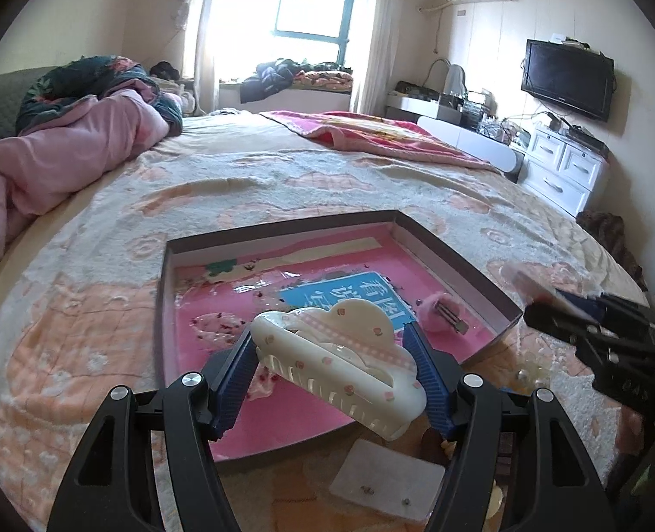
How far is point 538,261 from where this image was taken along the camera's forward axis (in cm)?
36.8

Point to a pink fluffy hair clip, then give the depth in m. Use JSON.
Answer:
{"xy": [444, 312], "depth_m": 0.216}

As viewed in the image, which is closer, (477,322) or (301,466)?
(301,466)

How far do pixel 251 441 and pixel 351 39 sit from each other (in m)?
3.697

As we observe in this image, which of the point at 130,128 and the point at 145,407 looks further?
the point at 130,128

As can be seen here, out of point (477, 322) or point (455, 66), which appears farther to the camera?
point (455, 66)

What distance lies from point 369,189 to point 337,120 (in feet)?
2.830

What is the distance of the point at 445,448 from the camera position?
0.414 feet

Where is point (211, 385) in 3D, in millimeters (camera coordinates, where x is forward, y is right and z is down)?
(74, -37, 38)

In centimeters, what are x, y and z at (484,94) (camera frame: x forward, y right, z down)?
(165.4, 136.6, -148.9)

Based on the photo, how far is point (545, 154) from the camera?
1.124 meters

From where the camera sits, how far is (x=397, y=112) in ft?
8.172

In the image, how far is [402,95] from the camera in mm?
2338

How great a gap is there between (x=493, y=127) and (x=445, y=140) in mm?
454

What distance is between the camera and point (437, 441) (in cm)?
13.3

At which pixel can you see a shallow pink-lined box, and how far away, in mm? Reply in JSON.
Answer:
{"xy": [457, 264], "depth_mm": 282}

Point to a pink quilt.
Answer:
(64, 156)

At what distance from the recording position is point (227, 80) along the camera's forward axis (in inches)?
83.88

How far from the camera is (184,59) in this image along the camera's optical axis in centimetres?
162.9

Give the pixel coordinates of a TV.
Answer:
(569,87)

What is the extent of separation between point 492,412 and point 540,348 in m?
0.255
